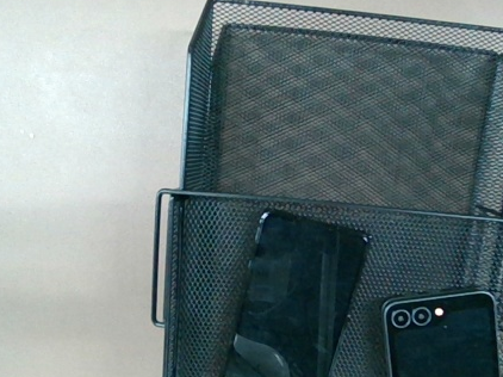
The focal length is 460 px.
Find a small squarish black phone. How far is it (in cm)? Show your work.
Position in the image: (440, 353)
Edge pixels: (387, 359), (498, 349)
Apparent size = √((498 − 387)² + (359 − 349)²) = 111 px
Actual size ≈ 7.2 cm
Depth = focal length × actual size ÷ apparent size = 460 × 7.2 ÷ 111 = 29.8 cm
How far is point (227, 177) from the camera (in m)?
0.416
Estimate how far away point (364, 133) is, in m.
0.411
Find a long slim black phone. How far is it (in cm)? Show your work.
Position in the image: (292, 326)
Edge pixels: (237, 320), (336, 344)
Apparent size = √((336 − 237)² + (344 − 320)²) = 102 px
Actual size ≈ 6.9 cm
Depth = focal length × actual size ÷ apparent size = 460 × 6.9 ÷ 102 = 31.1 cm
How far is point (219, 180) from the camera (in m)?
0.416
